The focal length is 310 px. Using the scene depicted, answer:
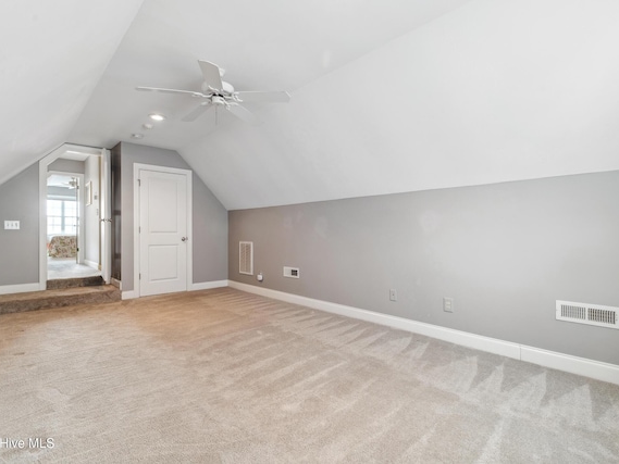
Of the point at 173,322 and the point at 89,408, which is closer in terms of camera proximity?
the point at 89,408

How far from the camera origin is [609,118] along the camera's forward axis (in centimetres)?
216

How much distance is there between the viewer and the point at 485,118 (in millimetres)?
2524

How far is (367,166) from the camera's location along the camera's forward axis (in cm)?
352

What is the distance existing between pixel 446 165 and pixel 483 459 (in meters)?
2.34

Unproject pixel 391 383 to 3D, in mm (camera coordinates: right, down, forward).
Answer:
(603, 1124, 2306)

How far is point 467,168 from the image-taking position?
2.94 m

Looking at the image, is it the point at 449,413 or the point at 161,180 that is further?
the point at 161,180

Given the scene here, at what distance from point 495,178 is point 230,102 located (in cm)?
257

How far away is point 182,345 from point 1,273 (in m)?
3.67

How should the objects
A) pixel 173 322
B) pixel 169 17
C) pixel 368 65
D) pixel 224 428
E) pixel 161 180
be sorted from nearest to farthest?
pixel 224 428
pixel 169 17
pixel 368 65
pixel 173 322
pixel 161 180

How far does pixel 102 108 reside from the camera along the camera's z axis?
3.66 meters

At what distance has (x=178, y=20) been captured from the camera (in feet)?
7.11

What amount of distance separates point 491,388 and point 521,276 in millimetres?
1047

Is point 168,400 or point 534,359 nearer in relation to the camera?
point 168,400

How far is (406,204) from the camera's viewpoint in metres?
3.52

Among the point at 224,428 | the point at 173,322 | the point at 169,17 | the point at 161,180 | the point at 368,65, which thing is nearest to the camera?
the point at 224,428

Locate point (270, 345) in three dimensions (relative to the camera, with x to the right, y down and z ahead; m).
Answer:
(-0.39, 1.11, 3.03)

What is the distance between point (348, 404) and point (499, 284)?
1.84 meters

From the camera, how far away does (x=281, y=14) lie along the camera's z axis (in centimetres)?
211

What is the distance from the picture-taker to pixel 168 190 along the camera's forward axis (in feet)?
18.1

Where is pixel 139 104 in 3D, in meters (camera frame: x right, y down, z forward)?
(-2.00, -1.50, 3.59)

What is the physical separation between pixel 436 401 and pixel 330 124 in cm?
267
